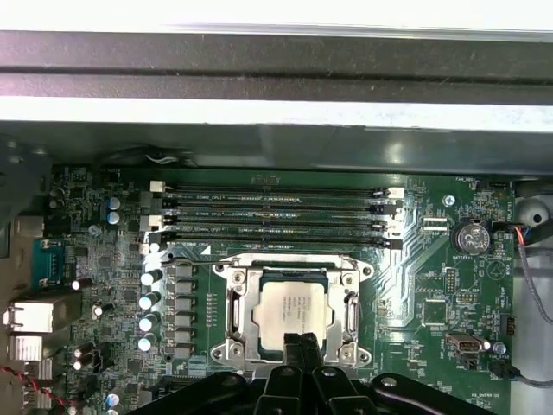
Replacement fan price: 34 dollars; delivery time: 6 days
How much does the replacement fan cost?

34 dollars

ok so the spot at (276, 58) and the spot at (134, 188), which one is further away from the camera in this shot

It's the spot at (134, 188).

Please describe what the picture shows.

A black gripper reaches in from the bottom edge over a green computer motherboard with a processor in a metal frame, inside a metal case.

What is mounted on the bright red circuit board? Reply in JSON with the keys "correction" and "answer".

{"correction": "The circuit board is green, not red.", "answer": "A processor in a metal frame, memory slots and many small electronic components"}

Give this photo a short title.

Robot gripper over computer hardware

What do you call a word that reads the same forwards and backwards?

A palindrome

